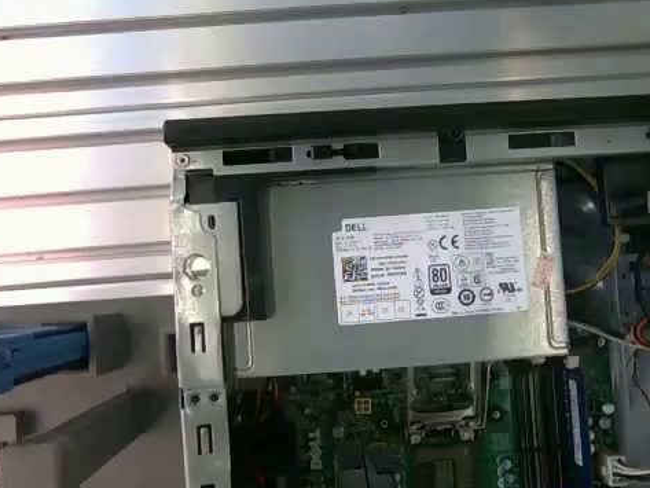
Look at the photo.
Which one is more distant from the lens: pixel (x=352, y=283) or pixel (x=227, y=7)?
pixel (x=227, y=7)
State how much farther from the camera pixel (x=418, y=87) is than pixel (x=55, y=444). (Unit: metres) Leave out the unit.
0.162
Along the viewing direction, how far away is pixel (x=154, y=336) in metres? Leave out the unit.
0.367
What's the distance from my viewpoint to pixel (x=564, y=426) in metres? Leave out the unit.
0.345
